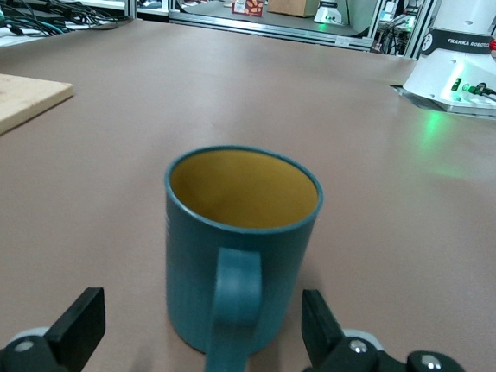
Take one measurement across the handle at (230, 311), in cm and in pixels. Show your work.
Physical size ≈ 1.7 cm
Opposite edges: (213, 309), (258, 315)
Apparent size = √((258 − 213)² + (315 − 309)²) = 45 px
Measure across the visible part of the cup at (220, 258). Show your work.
Physical size ≈ 7.0 cm
Opposite edges: (166, 258), (302, 258)
Apparent size = 302 − 166 = 136 px
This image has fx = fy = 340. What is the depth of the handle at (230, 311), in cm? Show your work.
Distance from the camera = focal length × physical size / apparent size = 340 × 1.7 / 45 = 12.8 cm
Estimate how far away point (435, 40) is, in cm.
70.1
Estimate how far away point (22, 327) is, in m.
0.19
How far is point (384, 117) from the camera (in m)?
0.60
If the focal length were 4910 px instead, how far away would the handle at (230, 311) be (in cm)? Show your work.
Distance from the camera = focal length × physical size / apparent size = 4910 × 1.7 / 45 = 185.5 cm
